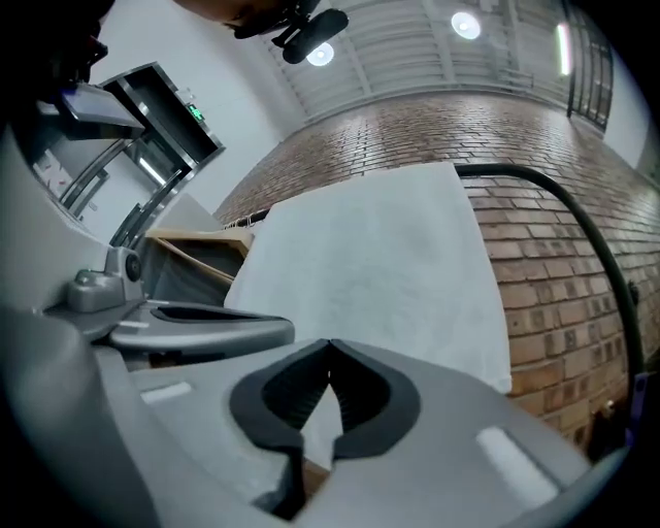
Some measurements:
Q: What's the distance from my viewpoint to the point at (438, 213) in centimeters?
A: 17.2
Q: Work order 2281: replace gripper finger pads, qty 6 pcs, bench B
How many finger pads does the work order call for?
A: 6 pcs
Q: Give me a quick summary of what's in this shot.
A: A fisheye view past a grey gripper with black fingers shows a white sheet-like item in a room with a brick wall and ceiling lights.
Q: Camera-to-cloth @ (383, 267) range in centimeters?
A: 17.1
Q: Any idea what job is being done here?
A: Possibly handling a white sheet or cloth
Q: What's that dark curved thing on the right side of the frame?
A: A black cable or hose
